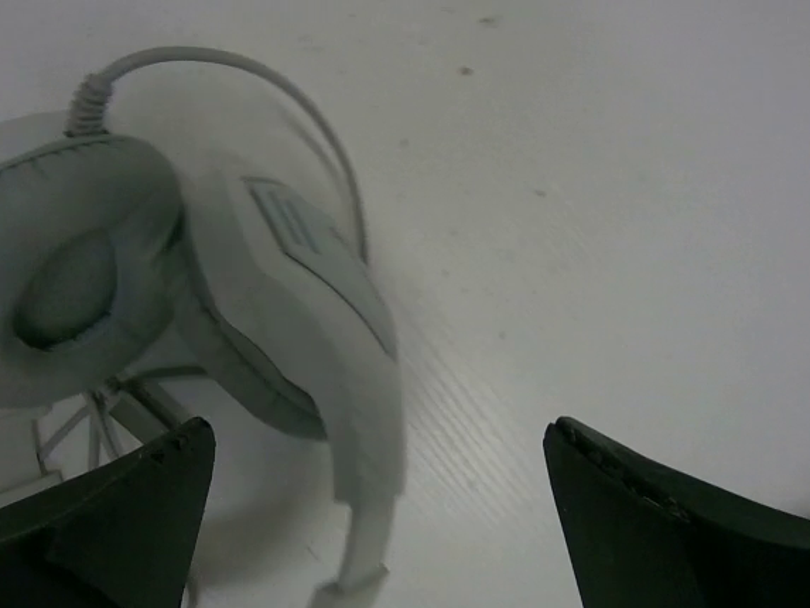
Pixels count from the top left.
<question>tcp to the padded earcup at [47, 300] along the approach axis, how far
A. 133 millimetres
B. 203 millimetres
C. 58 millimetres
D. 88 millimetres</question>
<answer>C.</answer>
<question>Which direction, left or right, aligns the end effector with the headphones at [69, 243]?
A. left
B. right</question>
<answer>A.</answer>
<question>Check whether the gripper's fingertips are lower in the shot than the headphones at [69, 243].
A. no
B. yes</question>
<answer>B.</answer>
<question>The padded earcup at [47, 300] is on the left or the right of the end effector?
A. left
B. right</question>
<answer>A.</answer>
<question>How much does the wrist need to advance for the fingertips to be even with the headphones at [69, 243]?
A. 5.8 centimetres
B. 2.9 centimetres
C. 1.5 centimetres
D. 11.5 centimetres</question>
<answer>A.</answer>
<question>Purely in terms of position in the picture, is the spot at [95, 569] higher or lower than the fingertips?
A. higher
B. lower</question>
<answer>B.</answer>
